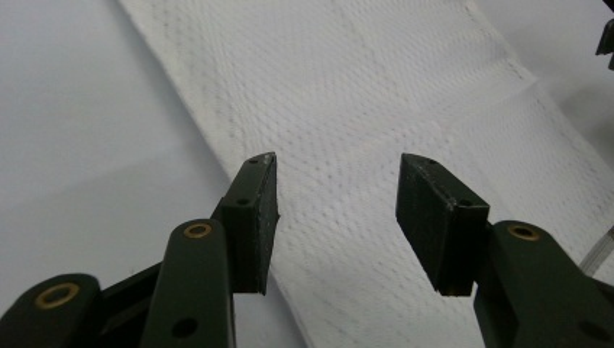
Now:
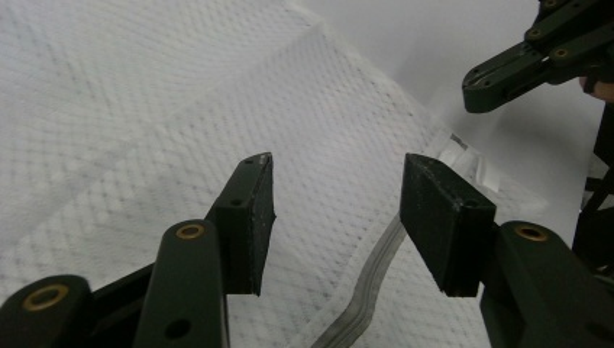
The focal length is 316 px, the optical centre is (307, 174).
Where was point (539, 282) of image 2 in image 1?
on the gripper
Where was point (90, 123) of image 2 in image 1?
[390, 114]
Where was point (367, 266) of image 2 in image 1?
hidden
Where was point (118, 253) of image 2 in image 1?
hidden
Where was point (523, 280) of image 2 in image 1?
on the gripper
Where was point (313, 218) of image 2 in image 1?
hidden
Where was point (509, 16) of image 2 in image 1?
out of view
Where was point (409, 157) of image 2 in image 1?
on the gripper
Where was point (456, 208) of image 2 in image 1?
on the gripper
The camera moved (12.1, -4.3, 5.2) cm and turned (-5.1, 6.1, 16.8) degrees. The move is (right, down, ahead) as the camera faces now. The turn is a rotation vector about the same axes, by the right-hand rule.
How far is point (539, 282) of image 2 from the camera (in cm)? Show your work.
Same point in image 1: it moves with the camera, so can't triangulate
Depth by eye ≈ 5.8 cm
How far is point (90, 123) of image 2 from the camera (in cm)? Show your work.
Same point in image 1: (390, 114)
Lens distortion: small
Corrected for the turn = (390, 114) rotated by (5.1, -6.1, -16.8) degrees = (332, 69)
Parallax in x = 332 - 90 = 242 px
Pixels from centre = 332 - 307 = 25 px
Depth = (focal length * move right - pixels from centre * move ahead) / parallax = (316 * 12.1 - 25 * 5.2) / 242 = (3823.6 - 130) / 242 = 3693.6 / 242 = 15.3 cm
